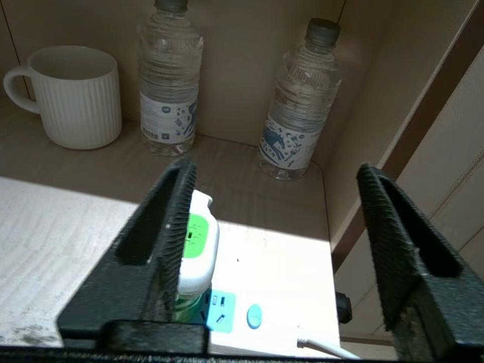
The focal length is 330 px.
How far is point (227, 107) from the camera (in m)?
0.429
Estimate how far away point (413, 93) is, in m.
0.242
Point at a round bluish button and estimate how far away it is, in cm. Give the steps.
Location: (254, 316)
Edge pixels: (254, 303), (254, 328)
Apparent size = 328 - 303 = 25 px
Real size ≈ 2.0 cm
Distance = focal length × real size / apparent size = 330 × 2.0 / 25 = 26.4 cm
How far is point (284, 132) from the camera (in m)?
0.362
